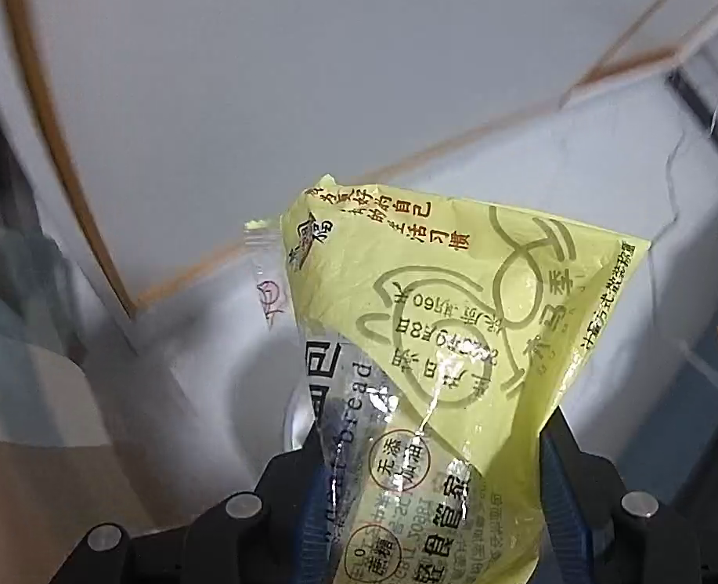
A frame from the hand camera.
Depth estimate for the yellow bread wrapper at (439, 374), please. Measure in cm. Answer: The depth is 10.2cm.
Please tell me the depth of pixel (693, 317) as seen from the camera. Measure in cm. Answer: It's about 81.7cm away.
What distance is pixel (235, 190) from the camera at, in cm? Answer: Pixel (235, 190) sits about 40.9cm away.
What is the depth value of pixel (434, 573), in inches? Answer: I'd say 3.6in.
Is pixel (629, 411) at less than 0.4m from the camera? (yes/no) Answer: No
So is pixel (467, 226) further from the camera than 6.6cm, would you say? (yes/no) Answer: Yes
